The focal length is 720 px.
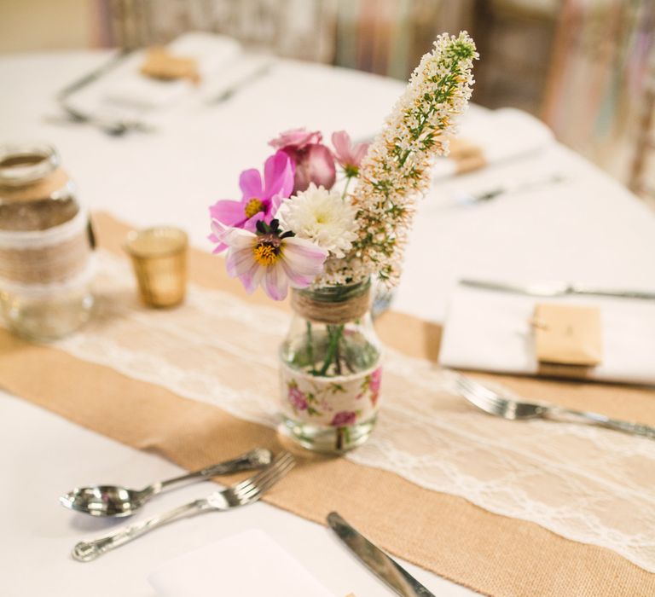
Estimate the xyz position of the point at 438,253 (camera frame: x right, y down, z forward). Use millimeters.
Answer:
(196, -79, 1276)

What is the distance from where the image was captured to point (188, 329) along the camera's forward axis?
1.10 meters

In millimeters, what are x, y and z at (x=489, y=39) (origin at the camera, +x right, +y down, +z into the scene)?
(749, -1193, 3338)

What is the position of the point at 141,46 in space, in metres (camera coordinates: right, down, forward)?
(-0.75, -1.02, 2.93)

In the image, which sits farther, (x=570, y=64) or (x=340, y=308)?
(x=570, y=64)

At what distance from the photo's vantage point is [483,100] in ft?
11.6

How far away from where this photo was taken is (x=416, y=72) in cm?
66

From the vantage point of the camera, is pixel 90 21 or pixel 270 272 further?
pixel 90 21

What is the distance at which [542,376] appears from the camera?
1001 millimetres

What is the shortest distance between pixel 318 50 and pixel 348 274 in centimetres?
223

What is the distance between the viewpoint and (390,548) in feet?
2.47

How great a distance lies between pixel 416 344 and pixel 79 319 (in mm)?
515

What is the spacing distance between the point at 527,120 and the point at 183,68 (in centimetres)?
83

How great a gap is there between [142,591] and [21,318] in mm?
542

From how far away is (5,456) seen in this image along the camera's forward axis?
870 millimetres

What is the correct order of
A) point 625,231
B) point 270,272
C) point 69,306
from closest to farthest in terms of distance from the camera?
point 270,272
point 69,306
point 625,231

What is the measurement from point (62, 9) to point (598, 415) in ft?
8.95

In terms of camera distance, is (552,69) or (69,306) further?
(552,69)

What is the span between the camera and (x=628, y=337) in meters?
1.02

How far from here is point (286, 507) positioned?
80 centimetres

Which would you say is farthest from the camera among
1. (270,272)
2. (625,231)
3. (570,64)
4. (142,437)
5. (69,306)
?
(570,64)

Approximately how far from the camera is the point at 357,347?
862 millimetres

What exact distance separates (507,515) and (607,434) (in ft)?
0.66
